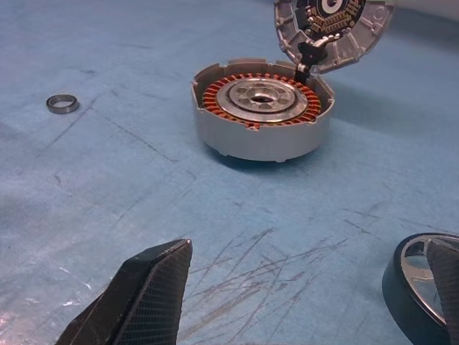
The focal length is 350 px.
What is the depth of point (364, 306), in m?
0.16
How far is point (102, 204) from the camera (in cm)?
19.3
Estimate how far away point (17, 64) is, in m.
0.30
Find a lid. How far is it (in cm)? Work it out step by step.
Pixel: (346, 28)
Opposite edges: (278, 36), (379, 36)
Size in the image = 379 - 278 = 101 px
True size: about 7.4 cm
Depth = focal length * true size / size in the image = 350 * 7.4 / 101 = 25.6 cm
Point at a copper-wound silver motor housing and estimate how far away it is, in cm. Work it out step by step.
Pixel: (257, 114)
Opposite edges: (194, 101), (329, 118)
Size in the image = sqrt((329 - 194)^2 + (118 - 101)^2) = 136 px
True size: about 9.1 cm
Depth = focal length * true size / size in the image = 350 * 9.1 / 136 = 23.4 cm
